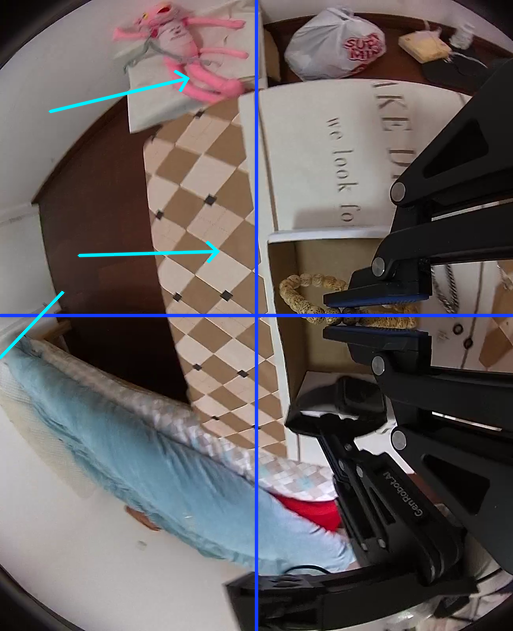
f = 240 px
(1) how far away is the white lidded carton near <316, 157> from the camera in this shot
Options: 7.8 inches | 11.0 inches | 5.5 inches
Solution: 7.8 inches
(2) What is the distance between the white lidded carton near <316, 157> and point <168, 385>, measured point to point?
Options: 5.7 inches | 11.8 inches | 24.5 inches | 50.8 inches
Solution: 50.8 inches
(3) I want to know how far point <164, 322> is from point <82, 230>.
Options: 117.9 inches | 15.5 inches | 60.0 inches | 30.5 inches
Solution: 30.5 inches
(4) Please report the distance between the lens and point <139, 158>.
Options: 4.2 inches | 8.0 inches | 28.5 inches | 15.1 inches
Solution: 28.5 inches
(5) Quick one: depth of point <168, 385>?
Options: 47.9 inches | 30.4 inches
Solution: 47.9 inches
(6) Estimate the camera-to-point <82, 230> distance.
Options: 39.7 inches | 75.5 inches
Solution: 39.7 inches
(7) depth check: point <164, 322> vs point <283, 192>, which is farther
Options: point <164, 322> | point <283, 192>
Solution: point <164, 322>
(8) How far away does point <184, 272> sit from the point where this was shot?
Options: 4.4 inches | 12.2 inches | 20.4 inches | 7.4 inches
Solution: 12.2 inches
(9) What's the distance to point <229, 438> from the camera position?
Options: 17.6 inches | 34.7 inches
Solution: 17.6 inches
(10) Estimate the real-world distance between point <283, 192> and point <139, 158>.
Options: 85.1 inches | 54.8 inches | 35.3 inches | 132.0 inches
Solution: 35.3 inches
